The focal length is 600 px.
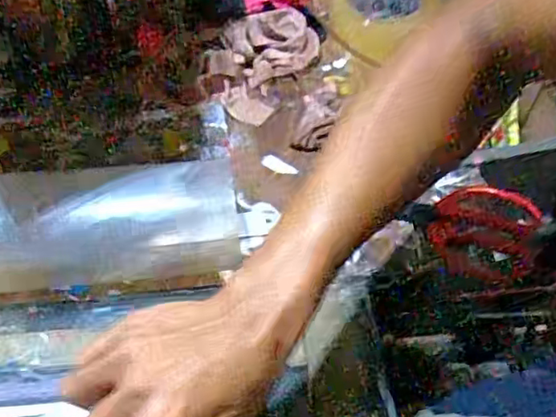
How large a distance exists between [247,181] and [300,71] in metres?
0.152

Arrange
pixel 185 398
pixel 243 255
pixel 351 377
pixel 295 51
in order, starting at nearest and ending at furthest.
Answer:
pixel 185 398, pixel 351 377, pixel 243 255, pixel 295 51

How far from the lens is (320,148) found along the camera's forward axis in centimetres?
58.9

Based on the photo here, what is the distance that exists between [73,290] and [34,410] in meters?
0.106

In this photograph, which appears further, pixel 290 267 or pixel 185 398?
pixel 290 267

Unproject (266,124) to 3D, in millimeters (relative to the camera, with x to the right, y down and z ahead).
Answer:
(-13, -83, 609)

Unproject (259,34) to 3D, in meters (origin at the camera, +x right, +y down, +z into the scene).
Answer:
(-0.021, -0.183, 0.651)

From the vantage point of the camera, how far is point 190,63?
2.033ft

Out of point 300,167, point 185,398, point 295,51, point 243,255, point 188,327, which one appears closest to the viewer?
point 185,398

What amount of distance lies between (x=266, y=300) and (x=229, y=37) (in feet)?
1.265

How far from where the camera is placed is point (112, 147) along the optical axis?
0.577 meters

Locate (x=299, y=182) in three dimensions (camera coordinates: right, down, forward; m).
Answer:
(0.019, -0.024, 0.572)

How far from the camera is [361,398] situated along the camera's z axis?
0.461 metres

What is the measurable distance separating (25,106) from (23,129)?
2.5 centimetres

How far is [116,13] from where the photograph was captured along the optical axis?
68.6 cm

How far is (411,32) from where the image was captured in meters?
0.639

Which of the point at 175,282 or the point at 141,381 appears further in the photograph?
the point at 175,282

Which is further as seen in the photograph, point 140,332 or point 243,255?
point 243,255

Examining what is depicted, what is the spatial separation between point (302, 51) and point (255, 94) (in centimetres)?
7.2

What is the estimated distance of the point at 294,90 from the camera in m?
0.637

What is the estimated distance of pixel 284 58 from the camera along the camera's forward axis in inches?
25.56

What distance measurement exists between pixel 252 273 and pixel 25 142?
0.339m

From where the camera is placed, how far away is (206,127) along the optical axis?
0.594 m
